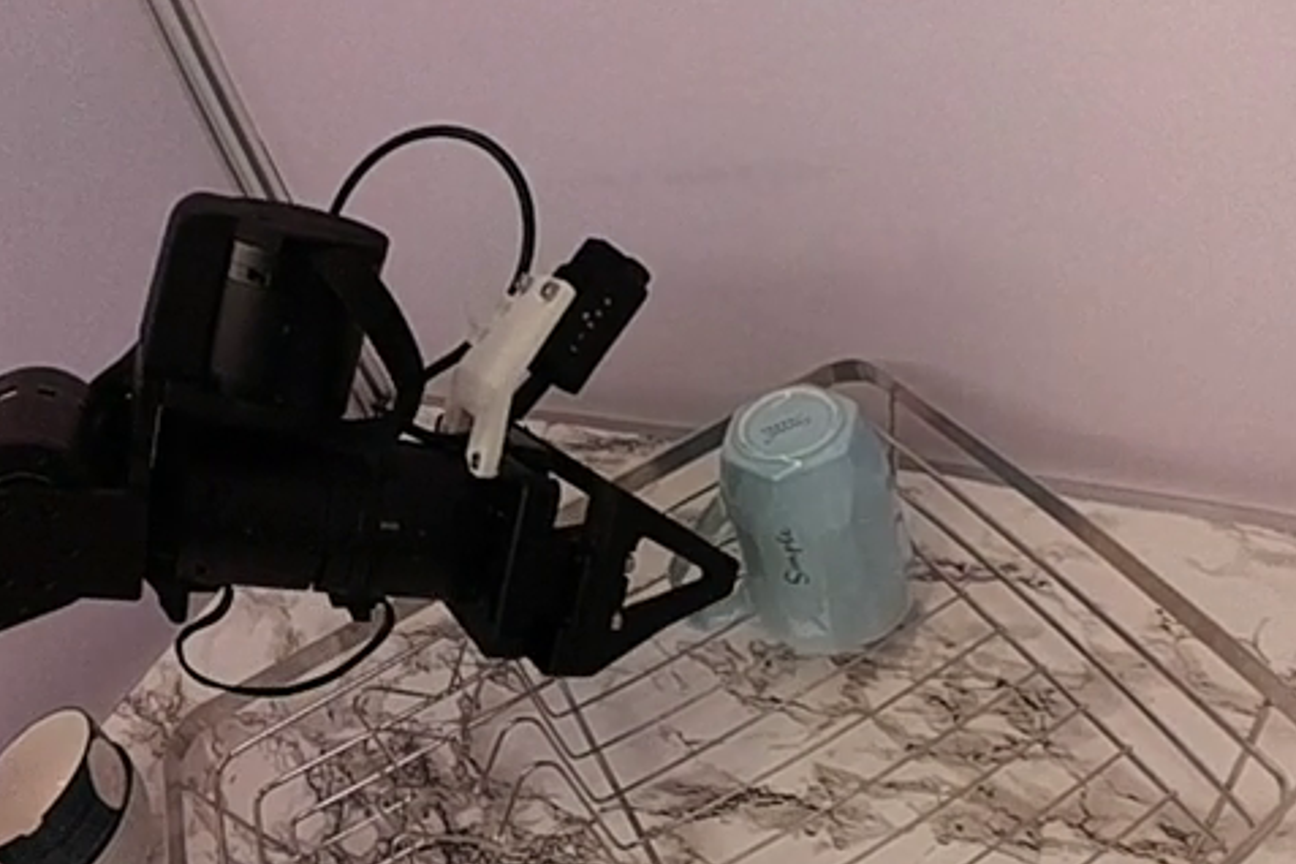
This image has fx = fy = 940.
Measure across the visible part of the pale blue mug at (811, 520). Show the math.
Real size ≈ 12.4 cm
Opposite edges: (805, 650), (818, 390)
Size in the image = sqrt((818 - 805)^2 + (650 - 390)^2) = 260 px
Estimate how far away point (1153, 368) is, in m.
0.452
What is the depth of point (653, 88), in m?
0.494
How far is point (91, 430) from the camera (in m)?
0.242
